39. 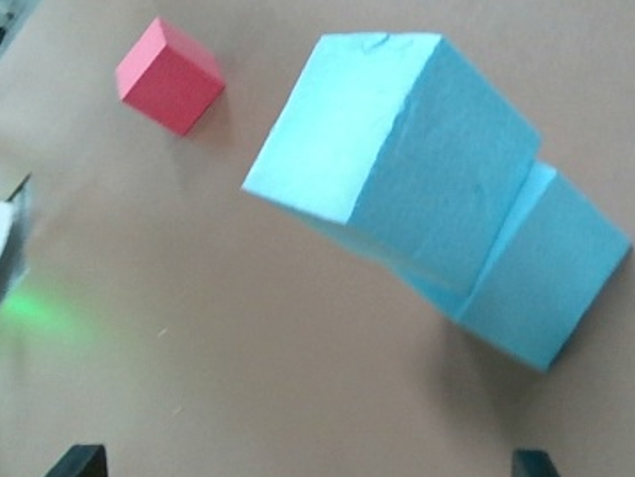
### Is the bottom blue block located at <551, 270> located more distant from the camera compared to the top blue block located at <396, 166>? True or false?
True

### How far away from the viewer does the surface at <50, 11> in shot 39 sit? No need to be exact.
About 47 in

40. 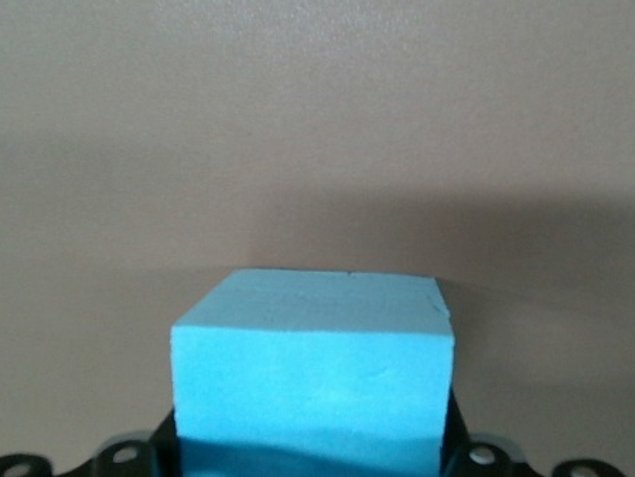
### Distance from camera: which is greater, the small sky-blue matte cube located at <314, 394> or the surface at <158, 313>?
The surface at <158, 313>

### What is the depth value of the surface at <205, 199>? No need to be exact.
About 7 in

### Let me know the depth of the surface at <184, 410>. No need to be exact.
About 5 in

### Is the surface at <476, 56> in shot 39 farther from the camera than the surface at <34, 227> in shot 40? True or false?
True

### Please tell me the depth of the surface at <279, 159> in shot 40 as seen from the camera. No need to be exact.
About 7 in

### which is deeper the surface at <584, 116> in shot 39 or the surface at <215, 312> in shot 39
The surface at <215, 312> in shot 39

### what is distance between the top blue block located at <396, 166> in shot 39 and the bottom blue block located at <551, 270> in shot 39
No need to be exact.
About 3 in

